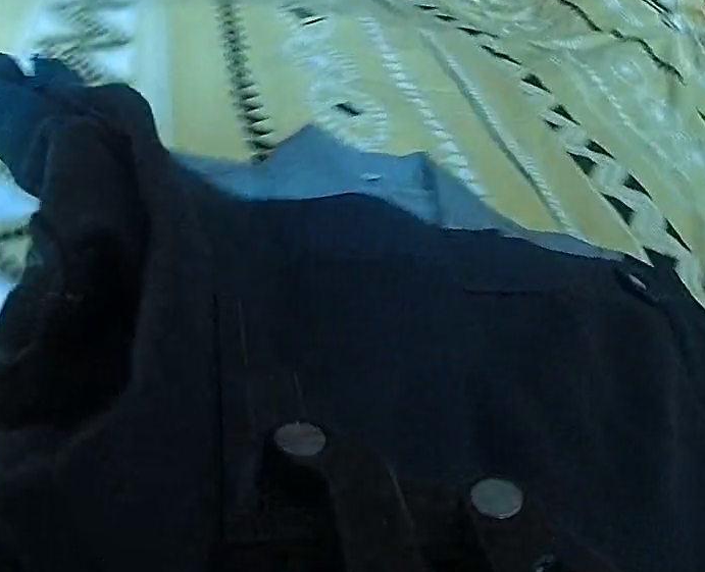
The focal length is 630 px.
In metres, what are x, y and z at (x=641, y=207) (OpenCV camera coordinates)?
(0.315, -0.072, 0.637)

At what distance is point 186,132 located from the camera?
15.95 inches

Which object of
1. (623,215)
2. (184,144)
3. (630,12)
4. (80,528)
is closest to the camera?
(80,528)

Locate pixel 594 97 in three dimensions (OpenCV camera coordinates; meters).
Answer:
(0.370, -0.259, 0.876)

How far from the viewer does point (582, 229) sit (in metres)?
0.55

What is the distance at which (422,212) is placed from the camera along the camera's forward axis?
442 mm

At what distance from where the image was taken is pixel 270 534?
0.08 meters

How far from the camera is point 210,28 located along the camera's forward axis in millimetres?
564

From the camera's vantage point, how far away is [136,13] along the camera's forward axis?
0.53 metres

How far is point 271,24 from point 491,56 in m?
0.37

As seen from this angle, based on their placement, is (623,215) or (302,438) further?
(623,215)

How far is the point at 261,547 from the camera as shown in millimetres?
80

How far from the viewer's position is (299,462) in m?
0.09

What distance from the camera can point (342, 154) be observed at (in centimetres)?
46.1

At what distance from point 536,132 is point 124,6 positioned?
45.7 cm

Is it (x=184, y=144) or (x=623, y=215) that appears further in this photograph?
(x=623, y=215)

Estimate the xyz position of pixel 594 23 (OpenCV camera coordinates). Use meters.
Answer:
(0.477, -0.458, 1.071)

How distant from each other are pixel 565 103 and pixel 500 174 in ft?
1.03

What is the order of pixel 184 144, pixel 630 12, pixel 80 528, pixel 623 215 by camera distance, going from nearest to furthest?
pixel 80 528 → pixel 184 144 → pixel 623 215 → pixel 630 12

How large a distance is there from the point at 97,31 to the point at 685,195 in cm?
68.3

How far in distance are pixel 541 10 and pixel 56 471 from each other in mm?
1287

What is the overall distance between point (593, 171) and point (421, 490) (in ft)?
2.12

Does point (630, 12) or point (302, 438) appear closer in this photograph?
point (302, 438)
